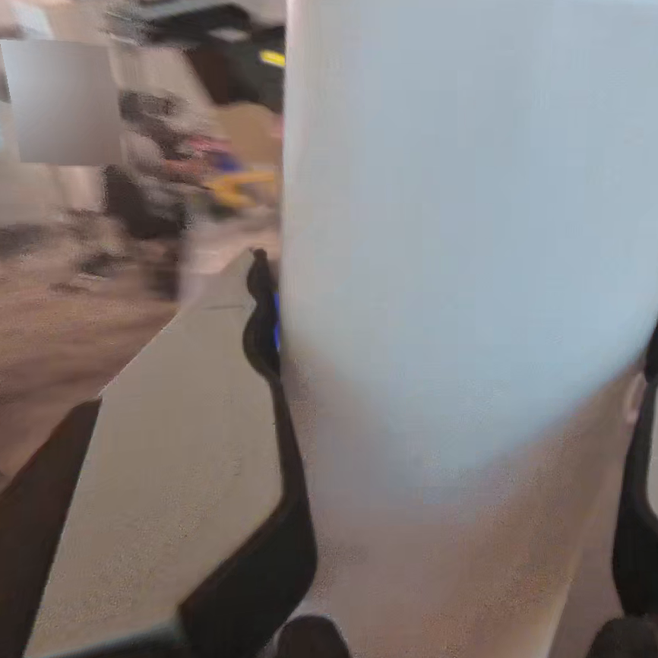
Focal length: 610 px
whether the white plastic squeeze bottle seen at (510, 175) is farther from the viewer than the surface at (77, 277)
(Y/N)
N
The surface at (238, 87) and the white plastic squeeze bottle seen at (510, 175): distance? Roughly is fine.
2.09 metres
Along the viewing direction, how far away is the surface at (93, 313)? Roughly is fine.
4.40 metres
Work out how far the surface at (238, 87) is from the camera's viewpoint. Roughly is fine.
2.01 metres
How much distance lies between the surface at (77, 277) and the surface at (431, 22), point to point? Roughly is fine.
5.85 metres
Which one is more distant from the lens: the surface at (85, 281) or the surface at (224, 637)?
the surface at (85, 281)
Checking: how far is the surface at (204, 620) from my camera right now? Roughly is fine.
0.07 metres
